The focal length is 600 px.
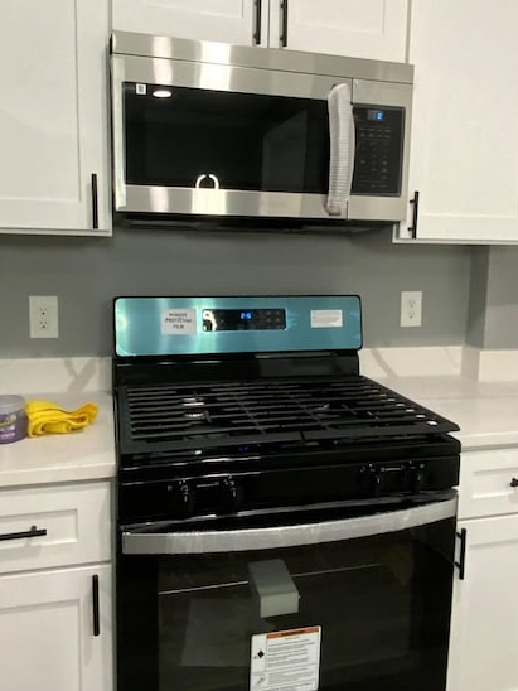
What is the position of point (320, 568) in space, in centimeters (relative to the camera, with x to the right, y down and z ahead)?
(14, 51, 140)

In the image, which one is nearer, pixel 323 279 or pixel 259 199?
pixel 259 199

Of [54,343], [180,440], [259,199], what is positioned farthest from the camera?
[54,343]

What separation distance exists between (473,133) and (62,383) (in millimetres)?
1433

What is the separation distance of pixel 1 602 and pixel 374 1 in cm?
172

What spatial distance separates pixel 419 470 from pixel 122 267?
3.44 ft

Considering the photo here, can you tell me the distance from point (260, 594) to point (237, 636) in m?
0.11

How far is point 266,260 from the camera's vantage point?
1953 millimetres

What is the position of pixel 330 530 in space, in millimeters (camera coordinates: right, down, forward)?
(158, 404, 1336)

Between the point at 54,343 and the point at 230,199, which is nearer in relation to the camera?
the point at 230,199

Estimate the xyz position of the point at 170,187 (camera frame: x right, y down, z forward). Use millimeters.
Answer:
(-220, -396, 1487)

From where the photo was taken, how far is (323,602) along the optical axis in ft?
4.66

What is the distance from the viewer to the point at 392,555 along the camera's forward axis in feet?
4.78

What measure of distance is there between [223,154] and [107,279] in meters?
0.57

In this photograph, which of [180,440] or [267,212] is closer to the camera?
[180,440]

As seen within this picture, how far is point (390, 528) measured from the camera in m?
1.39

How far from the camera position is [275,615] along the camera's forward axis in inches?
54.3

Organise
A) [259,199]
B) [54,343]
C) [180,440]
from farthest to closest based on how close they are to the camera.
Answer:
[54,343]
[259,199]
[180,440]

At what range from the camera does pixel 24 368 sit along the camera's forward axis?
1.80 meters

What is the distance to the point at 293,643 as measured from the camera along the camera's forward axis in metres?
1.40

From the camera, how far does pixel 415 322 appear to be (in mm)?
2136

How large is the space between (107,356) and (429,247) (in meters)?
1.16

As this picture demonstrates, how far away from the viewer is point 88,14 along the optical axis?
1.43m
